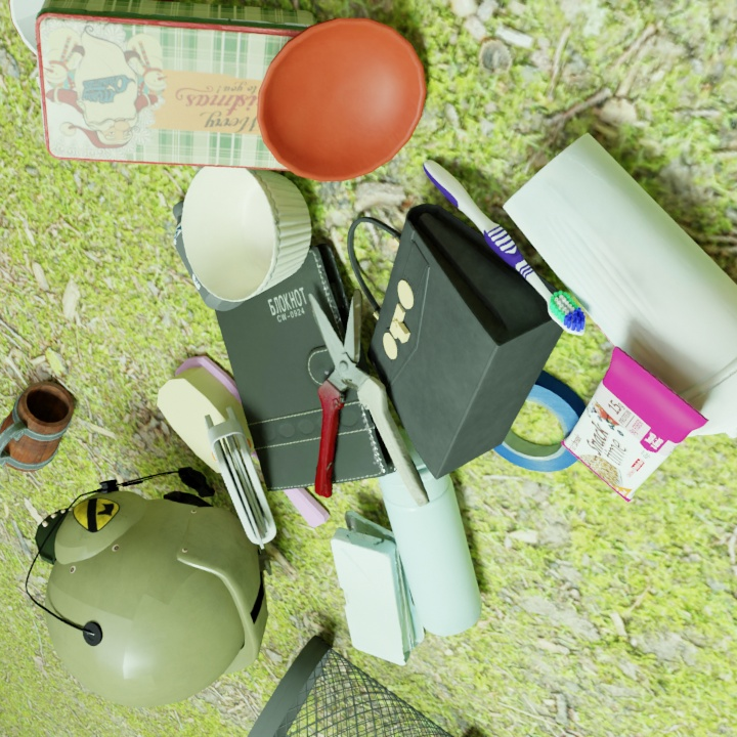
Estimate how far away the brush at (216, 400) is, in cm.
100.0
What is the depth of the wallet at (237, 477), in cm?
90.3
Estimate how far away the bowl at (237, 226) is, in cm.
78.6
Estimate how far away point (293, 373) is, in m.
0.840
